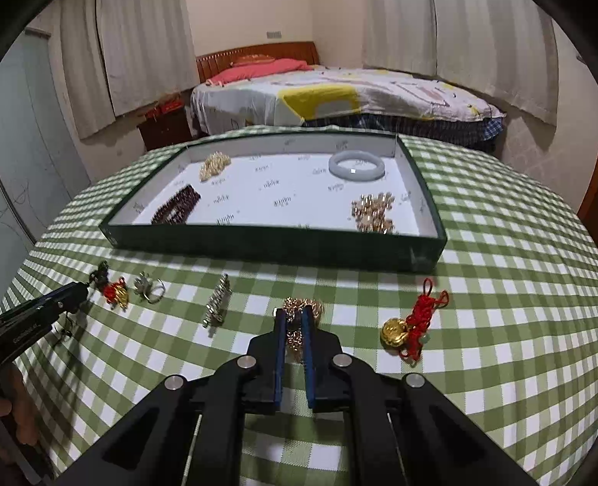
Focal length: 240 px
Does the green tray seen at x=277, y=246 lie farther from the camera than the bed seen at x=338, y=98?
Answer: no
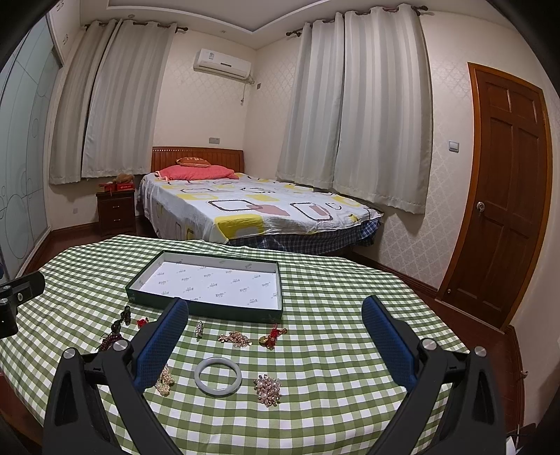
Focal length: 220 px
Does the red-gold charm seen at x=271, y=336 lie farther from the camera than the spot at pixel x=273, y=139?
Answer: no
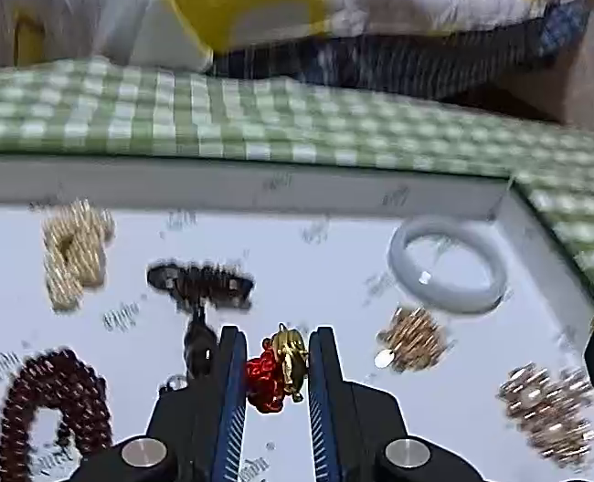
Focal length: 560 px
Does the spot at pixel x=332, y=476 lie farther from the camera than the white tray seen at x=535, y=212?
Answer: no
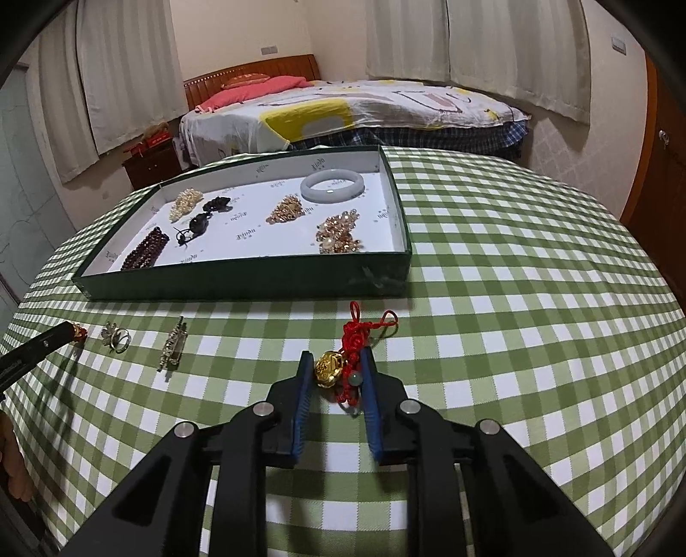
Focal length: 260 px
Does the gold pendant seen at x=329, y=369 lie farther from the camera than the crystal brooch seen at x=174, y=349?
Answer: no
